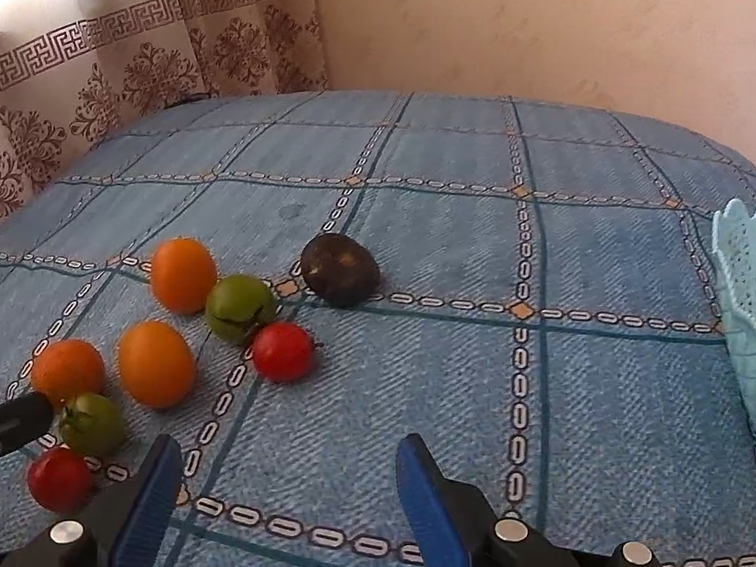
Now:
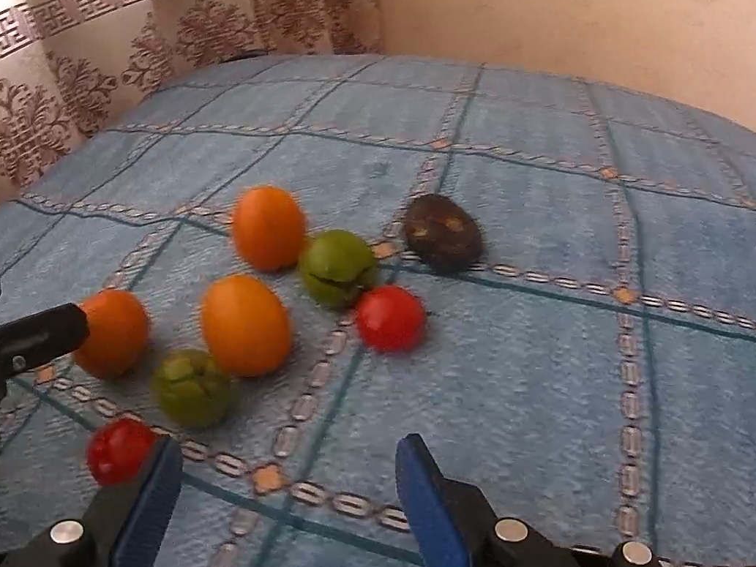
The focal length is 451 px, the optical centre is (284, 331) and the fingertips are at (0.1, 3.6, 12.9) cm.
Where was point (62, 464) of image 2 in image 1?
[11, 489]
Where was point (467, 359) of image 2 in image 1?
[355, 383]
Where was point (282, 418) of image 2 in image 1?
[190, 443]
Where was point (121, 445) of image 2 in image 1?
[56, 471]
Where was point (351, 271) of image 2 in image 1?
[248, 311]
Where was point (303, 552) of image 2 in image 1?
[204, 557]
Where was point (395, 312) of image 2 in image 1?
[285, 346]
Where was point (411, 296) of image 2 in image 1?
[303, 330]
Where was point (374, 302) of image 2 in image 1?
[266, 338]
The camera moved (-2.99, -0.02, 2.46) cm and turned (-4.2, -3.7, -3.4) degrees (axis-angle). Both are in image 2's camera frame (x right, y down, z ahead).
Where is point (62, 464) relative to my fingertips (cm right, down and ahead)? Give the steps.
Match in image 1: (11, 489)
Lens distortion: too large to triangulate
Depth ≈ 16.5 cm
Right of the camera ≈ -9.2 cm
Down from the camera ≈ 5.5 cm
Offset = (right, down, depth) - fingertips = (-9.2, 5.5, 16.5) - (0.1, 3.6, 12.9) = (-9.3, 1.9, 3.6) cm
If I closed now, would that point be between the fingertips? no
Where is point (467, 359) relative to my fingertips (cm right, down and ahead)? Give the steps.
Match in image 1: (355, 383)
Lens distortion: too large to triangulate
Depth ≈ 16.8 cm
Right of the camera ≈ 7.2 cm
Down from the camera ≈ 1.1 cm
Offset = (right, down, depth) - fingertips = (7.2, 1.1, 16.8) - (0.1, 3.6, 12.9) = (7.1, -2.5, 3.9) cm
If I closed now, would that point be between the fingertips? no
